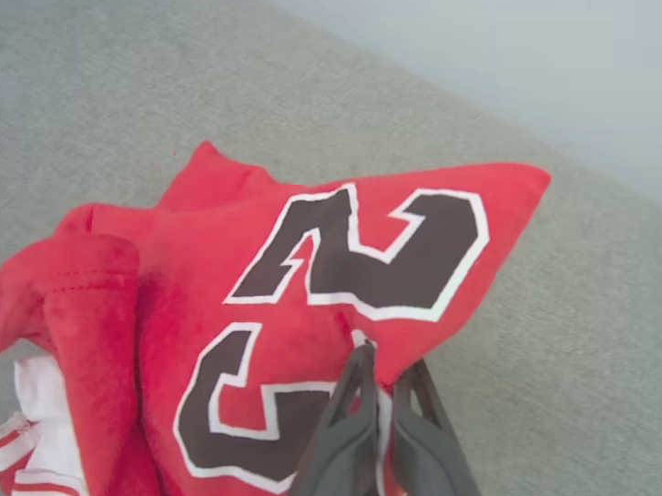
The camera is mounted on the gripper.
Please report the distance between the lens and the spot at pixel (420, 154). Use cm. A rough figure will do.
Approximately 29 cm.

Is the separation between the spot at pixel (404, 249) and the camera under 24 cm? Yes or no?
Yes

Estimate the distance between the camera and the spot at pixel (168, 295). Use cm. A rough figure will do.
Approximately 17 cm.

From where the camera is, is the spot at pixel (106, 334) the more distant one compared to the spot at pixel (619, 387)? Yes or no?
No

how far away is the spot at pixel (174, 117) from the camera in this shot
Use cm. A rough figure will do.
29 cm.

